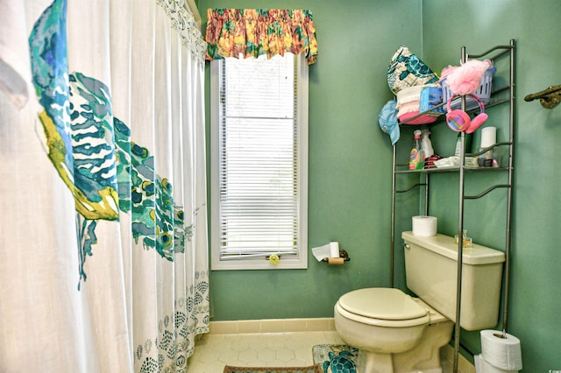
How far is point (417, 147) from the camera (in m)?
1.668
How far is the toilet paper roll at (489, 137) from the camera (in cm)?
117.6
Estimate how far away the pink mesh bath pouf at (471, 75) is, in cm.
104.9
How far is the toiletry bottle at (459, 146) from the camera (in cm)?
135.1
